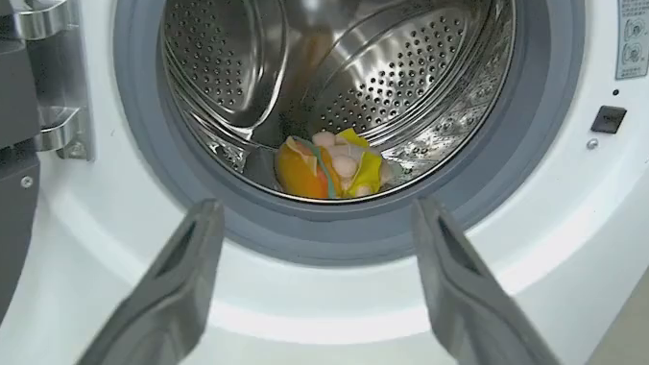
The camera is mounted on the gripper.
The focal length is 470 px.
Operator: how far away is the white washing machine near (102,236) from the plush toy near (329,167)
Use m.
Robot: Looks like 0.32 metres.
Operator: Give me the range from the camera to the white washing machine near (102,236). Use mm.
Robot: Its depth is about 386 millimetres.
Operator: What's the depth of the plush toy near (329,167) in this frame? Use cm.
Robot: The camera is 63 centimetres from the plush toy near (329,167).
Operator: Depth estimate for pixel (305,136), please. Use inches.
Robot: Somewhere near 30 inches.
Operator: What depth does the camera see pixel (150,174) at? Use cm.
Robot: It's about 37 centimetres away.
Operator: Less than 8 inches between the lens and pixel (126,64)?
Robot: No
